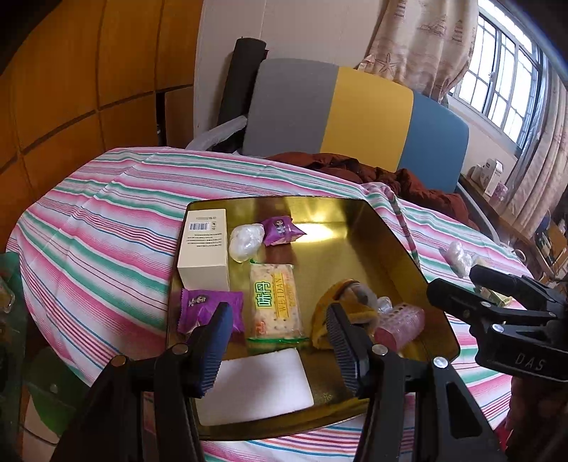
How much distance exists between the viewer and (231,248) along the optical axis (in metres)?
0.25

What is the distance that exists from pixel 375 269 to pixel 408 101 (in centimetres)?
93.6

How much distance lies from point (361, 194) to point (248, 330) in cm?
38.7

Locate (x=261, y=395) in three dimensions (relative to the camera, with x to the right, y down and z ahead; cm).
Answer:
(-1.4, 11.7, 14.6)

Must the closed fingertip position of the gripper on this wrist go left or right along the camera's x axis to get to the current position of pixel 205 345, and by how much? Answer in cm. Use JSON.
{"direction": "left", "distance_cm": 3.0}

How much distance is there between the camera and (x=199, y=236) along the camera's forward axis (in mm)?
228

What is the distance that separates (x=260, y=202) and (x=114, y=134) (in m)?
0.86

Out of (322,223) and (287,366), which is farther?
(322,223)

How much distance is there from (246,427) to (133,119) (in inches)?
44.97

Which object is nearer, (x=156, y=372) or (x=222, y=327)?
(x=156, y=372)

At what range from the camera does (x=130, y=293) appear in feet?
0.71

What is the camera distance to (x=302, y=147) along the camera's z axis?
93.2 cm

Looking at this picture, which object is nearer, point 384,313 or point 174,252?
point 384,313

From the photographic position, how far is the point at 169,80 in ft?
2.67

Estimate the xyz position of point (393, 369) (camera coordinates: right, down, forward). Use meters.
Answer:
(0.041, 0.043, 0.061)

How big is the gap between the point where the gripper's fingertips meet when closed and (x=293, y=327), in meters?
0.08

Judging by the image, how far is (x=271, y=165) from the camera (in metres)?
0.49

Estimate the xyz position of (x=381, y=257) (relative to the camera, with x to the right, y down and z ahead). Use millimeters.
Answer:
(151, 13, 298)

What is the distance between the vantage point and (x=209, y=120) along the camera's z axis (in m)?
1.23

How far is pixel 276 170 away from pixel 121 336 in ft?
1.43

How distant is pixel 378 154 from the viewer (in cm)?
85.7

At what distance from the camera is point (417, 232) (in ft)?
1.26

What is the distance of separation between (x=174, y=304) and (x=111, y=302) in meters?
0.11

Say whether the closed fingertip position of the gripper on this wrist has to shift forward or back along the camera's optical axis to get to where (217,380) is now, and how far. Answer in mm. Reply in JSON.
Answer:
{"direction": "forward", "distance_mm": 21}

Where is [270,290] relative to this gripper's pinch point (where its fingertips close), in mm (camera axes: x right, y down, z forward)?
(-9, 9, 92)

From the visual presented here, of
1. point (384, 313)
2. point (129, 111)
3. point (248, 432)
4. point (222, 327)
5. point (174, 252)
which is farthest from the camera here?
point (129, 111)

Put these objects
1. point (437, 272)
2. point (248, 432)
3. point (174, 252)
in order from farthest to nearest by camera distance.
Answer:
point (437, 272)
point (174, 252)
point (248, 432)
